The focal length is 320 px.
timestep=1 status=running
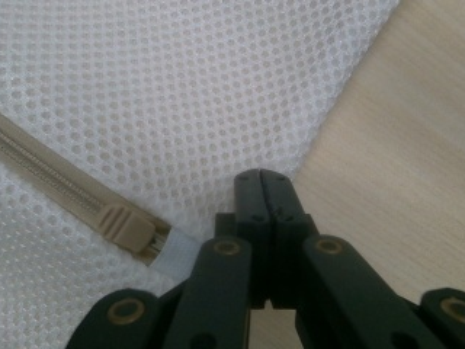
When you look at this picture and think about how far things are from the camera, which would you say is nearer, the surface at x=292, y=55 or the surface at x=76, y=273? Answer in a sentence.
Pretty sure it's the surface at x=76, y=273.

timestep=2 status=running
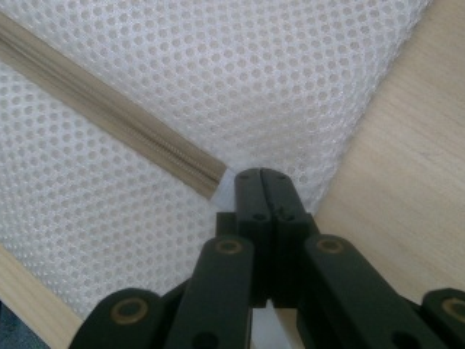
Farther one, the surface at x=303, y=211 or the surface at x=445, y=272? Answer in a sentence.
The surface at x=445, y=272, it's more distant.

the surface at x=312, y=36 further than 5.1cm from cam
yes

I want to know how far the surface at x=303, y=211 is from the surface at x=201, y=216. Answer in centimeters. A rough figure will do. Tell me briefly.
About 3cm.

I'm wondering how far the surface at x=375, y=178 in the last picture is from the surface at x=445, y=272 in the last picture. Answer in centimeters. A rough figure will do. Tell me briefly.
Approximately 4cm.

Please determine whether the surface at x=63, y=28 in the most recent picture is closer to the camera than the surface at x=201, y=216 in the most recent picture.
no

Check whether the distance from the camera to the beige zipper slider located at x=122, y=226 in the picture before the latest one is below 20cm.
yes

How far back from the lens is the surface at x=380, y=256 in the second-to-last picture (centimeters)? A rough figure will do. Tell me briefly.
Looks like 12cm.

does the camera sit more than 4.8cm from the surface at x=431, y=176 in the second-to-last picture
yes

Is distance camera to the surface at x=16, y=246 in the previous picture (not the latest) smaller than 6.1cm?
no

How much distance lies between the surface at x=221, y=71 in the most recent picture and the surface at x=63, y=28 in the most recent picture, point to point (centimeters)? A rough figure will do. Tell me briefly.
approx 7cm

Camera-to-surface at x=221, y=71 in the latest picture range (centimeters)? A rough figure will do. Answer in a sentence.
It's roughly 11cm from the lens.

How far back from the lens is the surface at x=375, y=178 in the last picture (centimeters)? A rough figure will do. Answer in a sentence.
It's about 11cm away.

